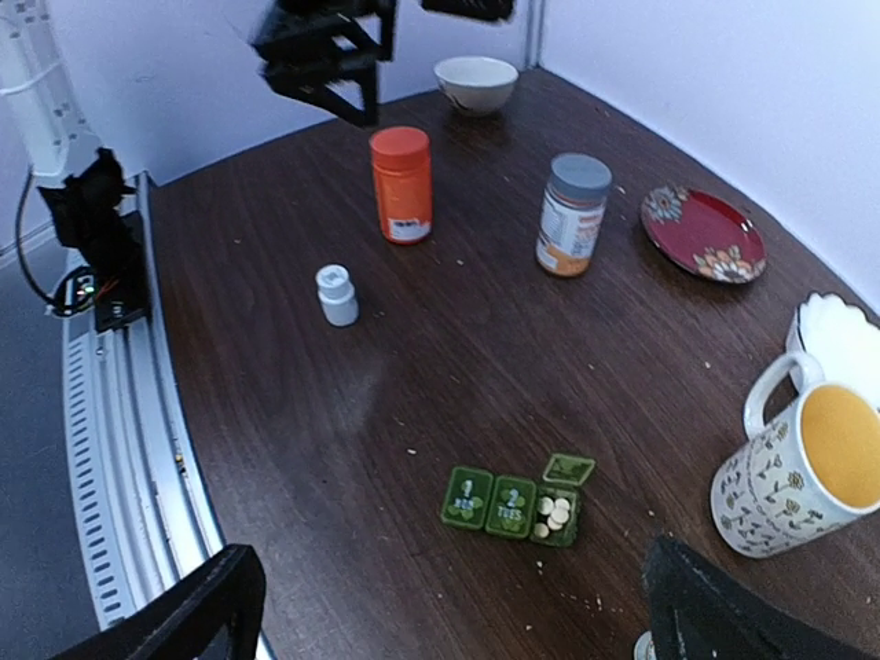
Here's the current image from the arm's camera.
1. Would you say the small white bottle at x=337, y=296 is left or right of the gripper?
For the small white bottle at x=337, y=296, it's left.
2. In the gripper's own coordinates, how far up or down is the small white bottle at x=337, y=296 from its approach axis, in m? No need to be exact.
Go 0.04 meters down.
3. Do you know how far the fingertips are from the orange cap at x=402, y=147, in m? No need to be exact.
Around 0.36 meters, I'd say.
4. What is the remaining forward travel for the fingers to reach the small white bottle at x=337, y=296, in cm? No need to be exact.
29 centimeters or so.
